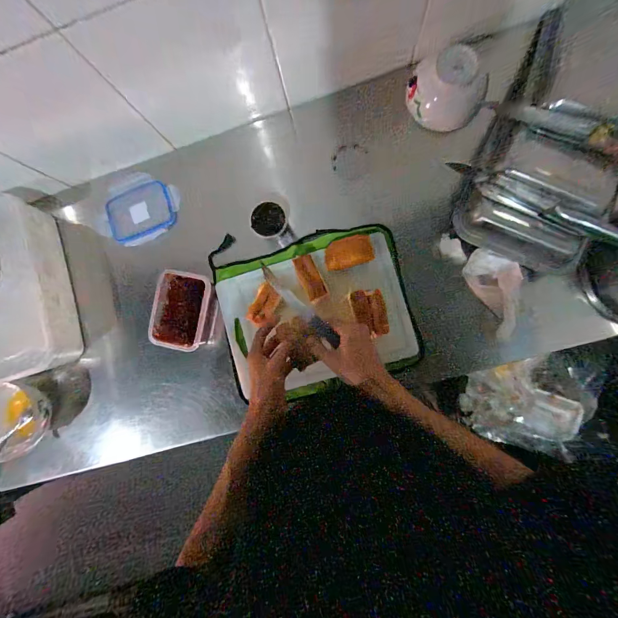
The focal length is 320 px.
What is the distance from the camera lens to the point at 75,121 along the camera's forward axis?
619 millimetres

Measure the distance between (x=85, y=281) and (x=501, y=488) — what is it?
2.768 feet

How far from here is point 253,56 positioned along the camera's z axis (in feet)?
2.531

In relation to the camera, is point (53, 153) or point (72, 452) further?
point (72, 452)

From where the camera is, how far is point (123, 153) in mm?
672

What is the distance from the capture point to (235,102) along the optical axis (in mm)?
838

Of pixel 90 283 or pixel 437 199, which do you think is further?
pixel 90 283

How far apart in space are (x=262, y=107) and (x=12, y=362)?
0.823 m

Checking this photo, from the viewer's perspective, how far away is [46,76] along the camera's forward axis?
569 millimetres

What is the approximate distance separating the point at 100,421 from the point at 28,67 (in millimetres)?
694

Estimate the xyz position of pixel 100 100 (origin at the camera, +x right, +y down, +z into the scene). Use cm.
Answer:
(-39.8, -39.9, 60.9)

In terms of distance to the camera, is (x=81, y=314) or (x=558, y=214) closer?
(x=558, y=214)

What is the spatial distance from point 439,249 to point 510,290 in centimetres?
14.0

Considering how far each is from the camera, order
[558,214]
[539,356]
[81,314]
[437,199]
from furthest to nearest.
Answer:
[539,356], [81,314], [437,199], [558,214]

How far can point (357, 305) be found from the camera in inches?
21.90

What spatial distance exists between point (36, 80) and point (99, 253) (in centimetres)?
31.5

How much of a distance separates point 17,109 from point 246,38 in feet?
1.638

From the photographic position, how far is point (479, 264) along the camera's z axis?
0.576 metres

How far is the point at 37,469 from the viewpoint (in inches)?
28.05

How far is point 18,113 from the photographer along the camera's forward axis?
0.580 meters

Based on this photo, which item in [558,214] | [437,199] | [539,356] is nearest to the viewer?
[558,214]

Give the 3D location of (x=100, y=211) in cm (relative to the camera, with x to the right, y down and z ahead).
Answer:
(-45.5, -21.3, 69.4)

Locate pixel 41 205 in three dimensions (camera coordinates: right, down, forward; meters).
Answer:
(-0.567, -0.219, 0.676)
